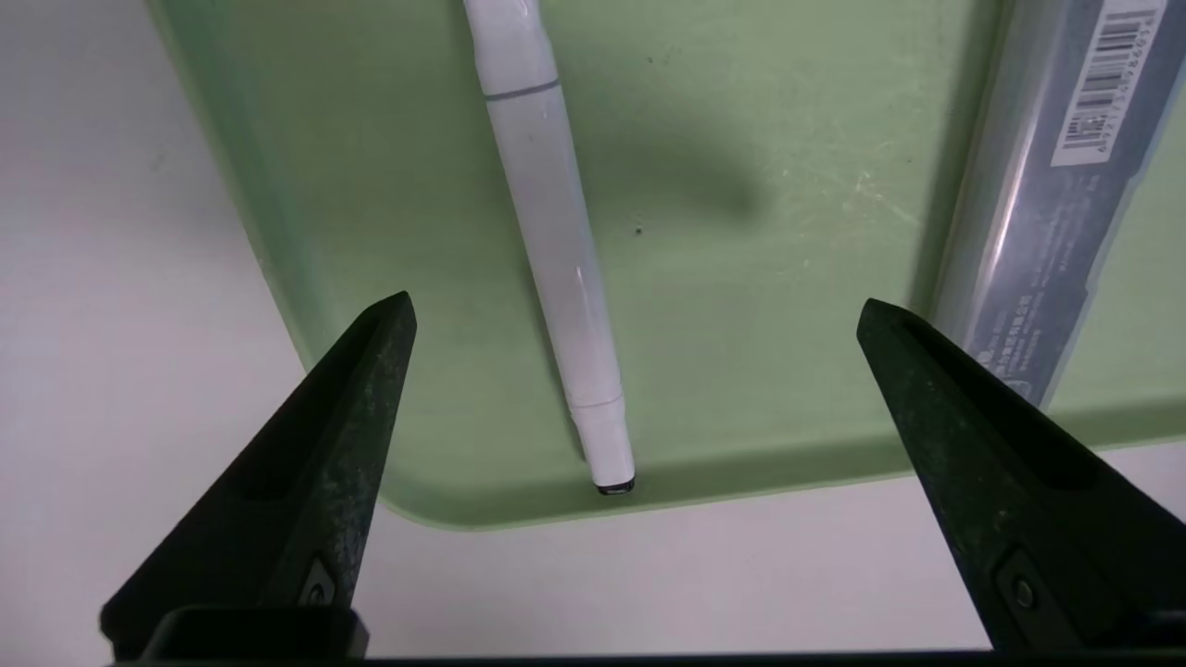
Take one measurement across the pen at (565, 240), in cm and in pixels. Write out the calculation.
Real size ≈ 1.5 cm
Edges: (526, 250), (591, 234)
Size in the image = sqrt((591 - 526)^2 + (250 - 234)^2) = 67 px
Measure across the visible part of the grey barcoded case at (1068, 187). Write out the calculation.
Real size ≈ 3.9 cm
Edges: (972, 149), (1126, 210)
Size in the image = sqrt((1126 - 972)^2 + (210 - 149)^2) = 166 px
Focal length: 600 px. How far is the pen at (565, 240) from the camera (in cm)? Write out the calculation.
Depth = focal length * real size / size in the image = 600 * 1.5 / 67 = 13.4 cm
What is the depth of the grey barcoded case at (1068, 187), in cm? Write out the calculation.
Depth = focal length * real size / size in the image = 600 * 3.9 / 166 = 14.1 cm
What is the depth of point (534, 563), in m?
0.218
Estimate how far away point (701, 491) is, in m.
0.188
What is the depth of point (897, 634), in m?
0.255
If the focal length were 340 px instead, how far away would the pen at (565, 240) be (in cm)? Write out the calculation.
Depth = focal length * real size / size in the image = 340 * 1.5 / 67 = 7.6 cm
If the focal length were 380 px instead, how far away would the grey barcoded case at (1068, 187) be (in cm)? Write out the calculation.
Depth = focal length * real size / size in the image = 380 * 3.9 / 166 = 8.9 cm
